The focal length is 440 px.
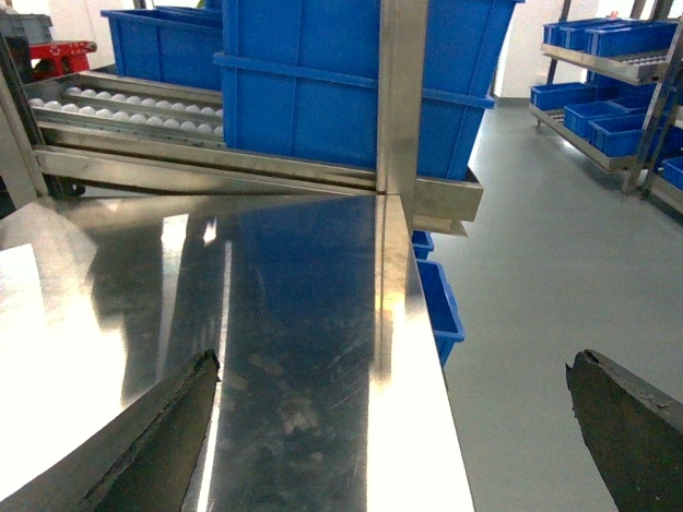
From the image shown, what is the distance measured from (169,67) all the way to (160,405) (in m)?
1.287

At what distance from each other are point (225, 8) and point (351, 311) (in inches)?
20.47

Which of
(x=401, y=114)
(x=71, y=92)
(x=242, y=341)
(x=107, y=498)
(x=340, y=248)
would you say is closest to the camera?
(x=107, y=498)

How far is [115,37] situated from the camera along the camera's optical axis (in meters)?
1.134

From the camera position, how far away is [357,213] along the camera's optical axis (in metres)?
0.686

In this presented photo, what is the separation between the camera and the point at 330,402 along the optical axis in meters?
0.348

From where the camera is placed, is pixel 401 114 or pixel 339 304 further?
pixel 401 114

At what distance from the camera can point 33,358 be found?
0.398 meters

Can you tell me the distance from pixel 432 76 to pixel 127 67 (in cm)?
87.8

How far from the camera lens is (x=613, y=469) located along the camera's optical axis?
0.086 metres

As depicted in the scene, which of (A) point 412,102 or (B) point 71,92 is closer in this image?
(A) point 412,102

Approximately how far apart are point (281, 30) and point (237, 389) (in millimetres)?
589

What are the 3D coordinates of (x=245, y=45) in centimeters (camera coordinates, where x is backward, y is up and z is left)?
(-72.6, 34.7, 15.8)

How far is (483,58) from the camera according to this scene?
0.702 meters

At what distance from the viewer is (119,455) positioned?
0.070m

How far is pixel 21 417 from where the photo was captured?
340 mm

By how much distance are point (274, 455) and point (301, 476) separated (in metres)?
0.025

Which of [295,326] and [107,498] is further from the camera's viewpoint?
[295,326]

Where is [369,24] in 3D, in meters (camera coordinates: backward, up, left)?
(-0.694, 0.366, -0.045)

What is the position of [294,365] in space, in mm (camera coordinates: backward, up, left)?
(-387, -97, 41)

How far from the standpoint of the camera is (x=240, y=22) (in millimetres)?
710

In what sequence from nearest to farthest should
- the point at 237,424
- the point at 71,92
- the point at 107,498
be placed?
1. the point at 107,498
2. the point at 237,424
3. the point at 71,92

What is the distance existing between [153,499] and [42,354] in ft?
1.329
